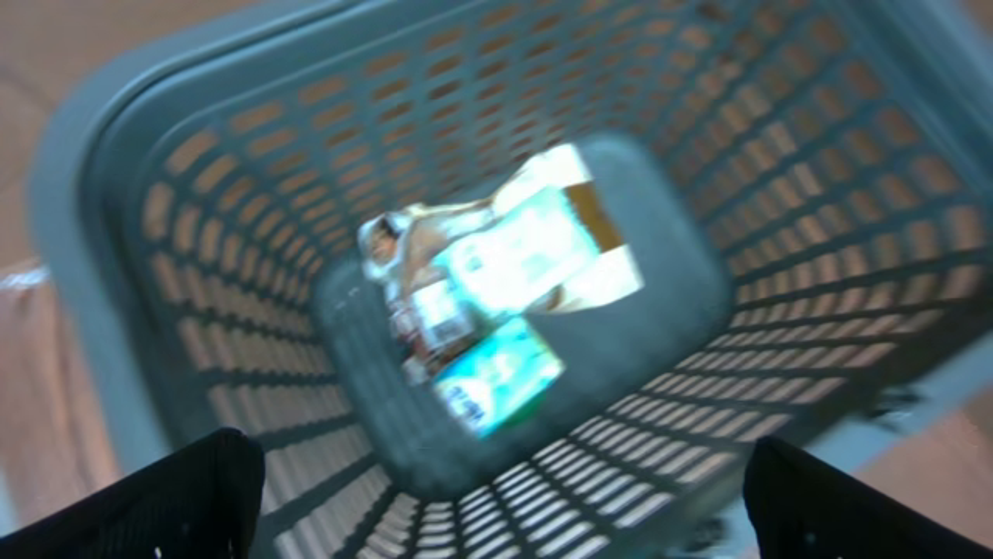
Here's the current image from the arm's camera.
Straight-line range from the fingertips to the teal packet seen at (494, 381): 23.9 cm.
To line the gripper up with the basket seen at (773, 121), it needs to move 19.9 cm right.
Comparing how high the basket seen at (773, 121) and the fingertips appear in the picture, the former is higher.
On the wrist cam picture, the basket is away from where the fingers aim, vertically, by 1.6 cm up.
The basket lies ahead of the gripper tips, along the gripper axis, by 30.6 cm.
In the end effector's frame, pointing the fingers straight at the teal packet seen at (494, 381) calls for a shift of 0.3 cm left and 13.3 cm down.
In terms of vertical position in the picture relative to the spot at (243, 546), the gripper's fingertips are further up.
